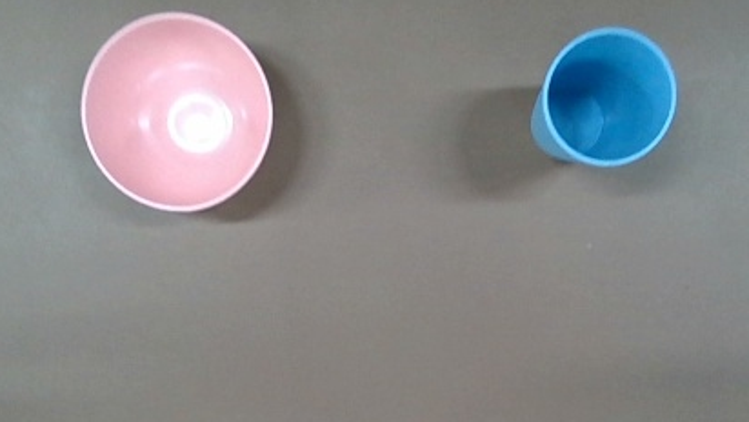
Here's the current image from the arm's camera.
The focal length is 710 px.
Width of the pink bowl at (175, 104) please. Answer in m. 0.135 m
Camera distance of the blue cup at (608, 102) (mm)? 519 mm
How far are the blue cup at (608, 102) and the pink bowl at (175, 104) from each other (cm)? 32.5 cm
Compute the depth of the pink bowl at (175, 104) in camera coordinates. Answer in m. 0.535 m
